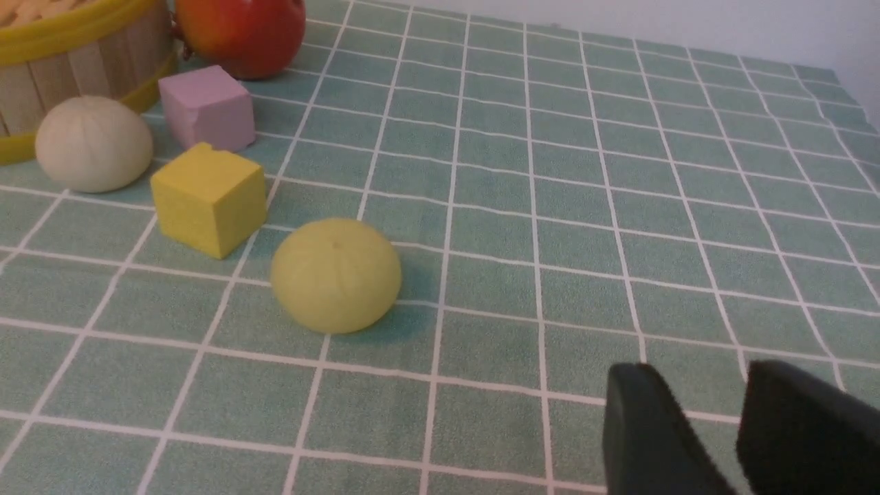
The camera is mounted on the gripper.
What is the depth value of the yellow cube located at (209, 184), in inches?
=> 11.0 in.
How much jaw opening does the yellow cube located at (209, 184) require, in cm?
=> 5.4 cm.
